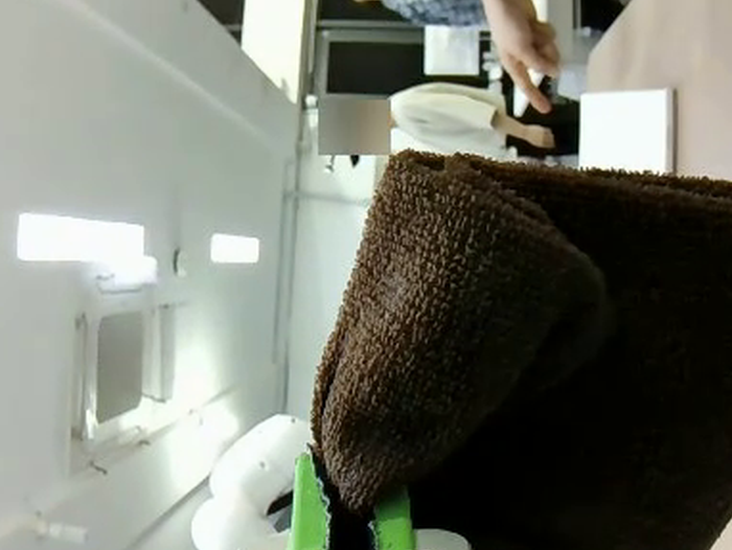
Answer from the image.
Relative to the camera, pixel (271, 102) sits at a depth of 5.6 metres.
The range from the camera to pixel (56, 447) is 2.6 metres.
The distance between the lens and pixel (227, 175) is 4.6 metres.
